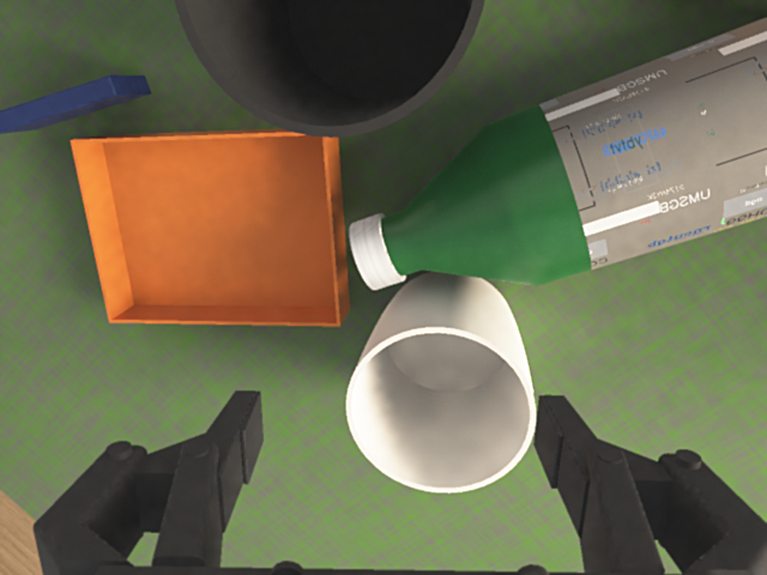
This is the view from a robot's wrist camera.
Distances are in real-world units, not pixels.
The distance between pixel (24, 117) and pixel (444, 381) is 23cm.
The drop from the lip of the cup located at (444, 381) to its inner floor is 7cm.
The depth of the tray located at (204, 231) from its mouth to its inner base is 2cm.
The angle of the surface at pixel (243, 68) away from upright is 2 degrees.
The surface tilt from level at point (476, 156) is 61 degrees.
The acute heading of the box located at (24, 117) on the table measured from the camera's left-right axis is 15 degrees.
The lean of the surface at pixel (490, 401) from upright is 3 degrees.
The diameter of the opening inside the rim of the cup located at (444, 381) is 7cm.
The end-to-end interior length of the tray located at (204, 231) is 11cm.
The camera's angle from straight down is 21 degrees.
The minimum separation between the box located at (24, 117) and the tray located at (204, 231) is 1cm.
